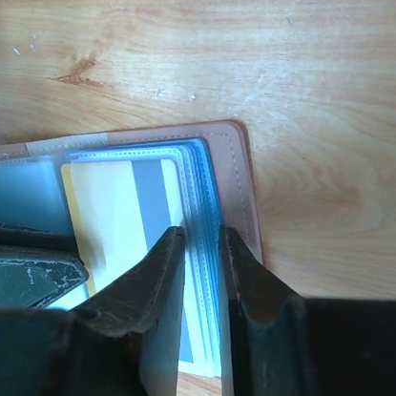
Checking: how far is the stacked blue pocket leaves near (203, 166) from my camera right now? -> about 14.4 centimeters
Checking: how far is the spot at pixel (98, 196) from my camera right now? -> about 16.5 centimeters
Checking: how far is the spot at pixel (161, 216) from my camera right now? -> about 15.4 centimeters
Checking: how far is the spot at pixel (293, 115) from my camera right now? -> about 12.6 centimeters
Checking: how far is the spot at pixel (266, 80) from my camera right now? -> about 12.6 centimeters
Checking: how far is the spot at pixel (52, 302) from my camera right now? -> about 17.2 centimeters
